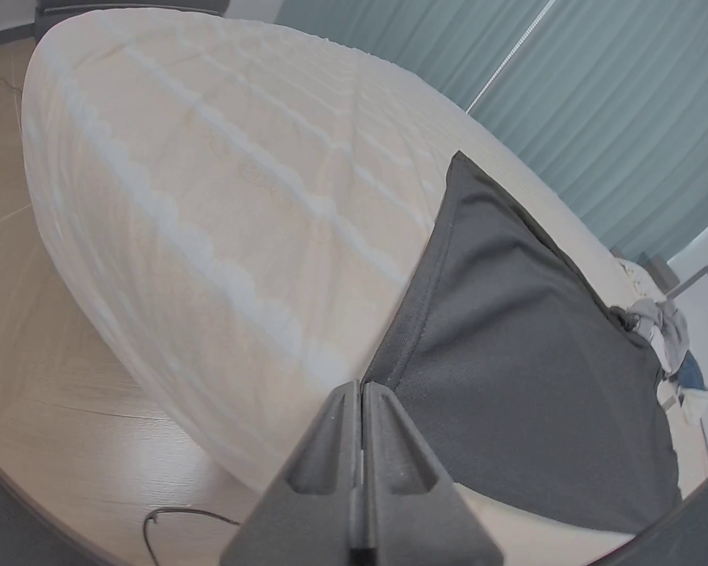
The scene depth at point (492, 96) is 123.4 centimeters.
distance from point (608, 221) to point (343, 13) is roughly 224.8 centimeters
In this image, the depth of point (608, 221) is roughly 128.9 centimeters.
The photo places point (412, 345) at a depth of 14.3 centimeters.
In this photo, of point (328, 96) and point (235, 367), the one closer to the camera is point (235, 367).
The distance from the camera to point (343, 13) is 129.1 centimeters.
